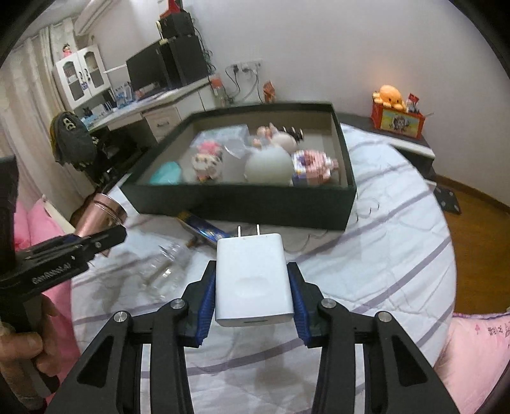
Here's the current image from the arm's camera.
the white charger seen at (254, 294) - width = 37 millimeters
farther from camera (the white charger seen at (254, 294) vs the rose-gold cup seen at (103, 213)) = the rose-gold cup
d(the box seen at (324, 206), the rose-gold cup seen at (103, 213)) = 204 millimeters
